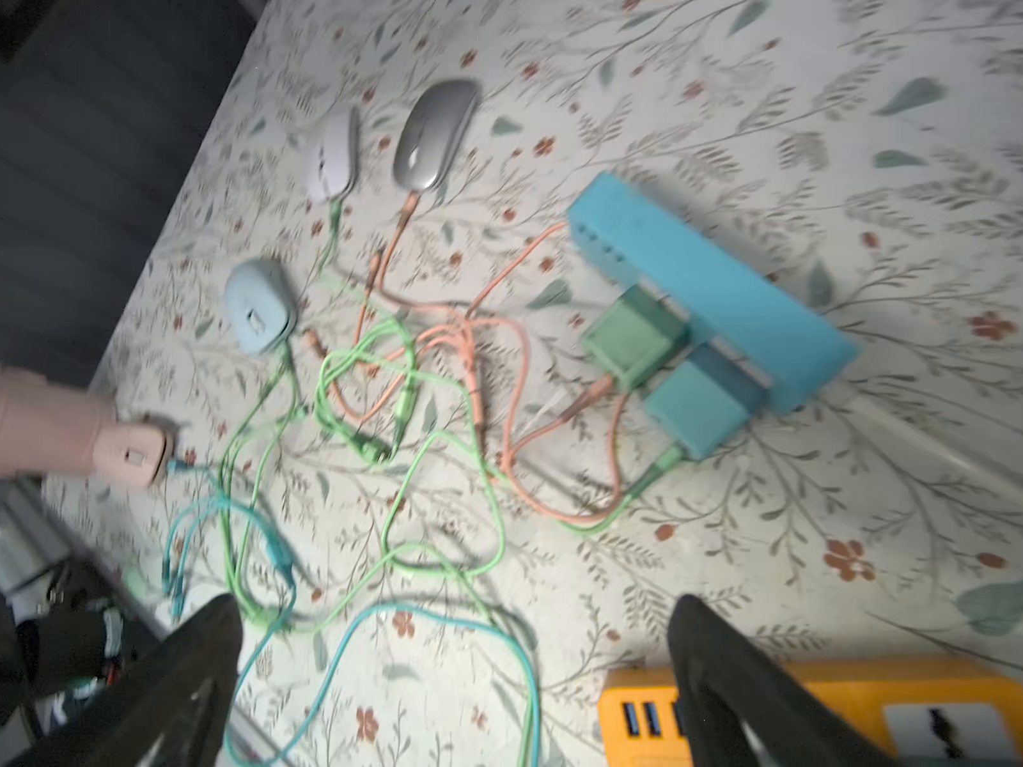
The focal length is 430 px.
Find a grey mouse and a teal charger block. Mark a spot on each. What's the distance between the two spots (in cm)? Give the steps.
Grey mouse: at (438, 118), depth ≈ 37.7 cm
Teal charger block: at (706, 397), depth ≈ 22.6 cm
Offset in the image plane ≈ 26.7 cm
Depth offset = 37.7 - 22.6 = 15.1 cm
Straight-line distance = √(offset in the image plane² + depth offset²) = √(26.7² + 15.1²) = 30.7 cm
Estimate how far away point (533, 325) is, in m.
0.311
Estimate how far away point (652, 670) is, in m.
0.224
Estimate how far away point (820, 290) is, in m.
0.243
